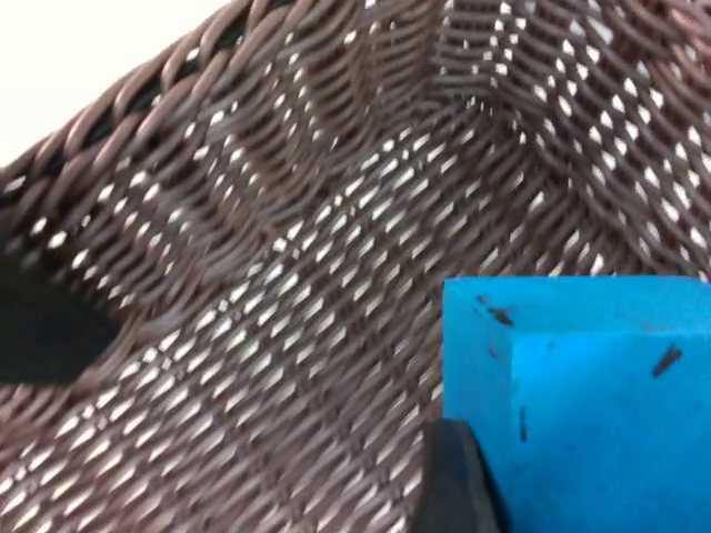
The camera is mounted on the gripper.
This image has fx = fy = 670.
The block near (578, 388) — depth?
Looks like 8.4cm.
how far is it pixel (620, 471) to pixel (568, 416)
It's about 1.0cm.
